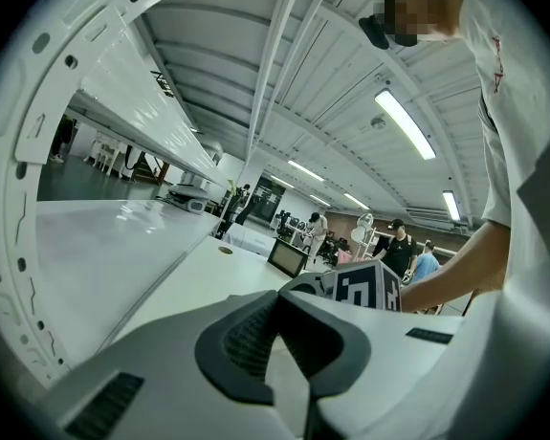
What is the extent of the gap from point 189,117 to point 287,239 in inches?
151.63

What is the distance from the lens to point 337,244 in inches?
170.56

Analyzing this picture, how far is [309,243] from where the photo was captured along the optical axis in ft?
10.084

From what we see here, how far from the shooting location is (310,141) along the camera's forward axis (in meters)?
3.037

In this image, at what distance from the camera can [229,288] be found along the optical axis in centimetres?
31.5

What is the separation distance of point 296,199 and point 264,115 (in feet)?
10.962

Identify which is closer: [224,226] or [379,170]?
[224,226]

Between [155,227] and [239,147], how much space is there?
1.038 meters

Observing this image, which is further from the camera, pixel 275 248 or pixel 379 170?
pixel 379 170

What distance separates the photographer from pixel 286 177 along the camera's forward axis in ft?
14.033

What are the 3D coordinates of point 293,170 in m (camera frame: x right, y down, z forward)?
(0.548, -1.497, 4.205)

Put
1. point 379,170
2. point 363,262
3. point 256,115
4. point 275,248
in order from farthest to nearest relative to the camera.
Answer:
point 379,170
point 256,115
point 275,248
point 363,262

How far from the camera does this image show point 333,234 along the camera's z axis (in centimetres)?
472.4

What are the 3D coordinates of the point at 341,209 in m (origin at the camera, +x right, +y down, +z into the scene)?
(2.273, -0.375, 4.690)

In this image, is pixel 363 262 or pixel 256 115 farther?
pixel 256 115

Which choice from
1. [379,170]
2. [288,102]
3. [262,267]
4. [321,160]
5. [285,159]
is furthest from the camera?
[285,159]

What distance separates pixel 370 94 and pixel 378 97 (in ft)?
1.615

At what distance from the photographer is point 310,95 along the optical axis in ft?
5.856

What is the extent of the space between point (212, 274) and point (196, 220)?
3.218 ft

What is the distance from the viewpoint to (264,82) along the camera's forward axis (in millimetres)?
432

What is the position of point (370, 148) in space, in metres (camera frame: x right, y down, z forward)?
(1.836, -1.367, 2.289)

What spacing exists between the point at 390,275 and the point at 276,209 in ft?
14.250

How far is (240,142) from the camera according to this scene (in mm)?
1150
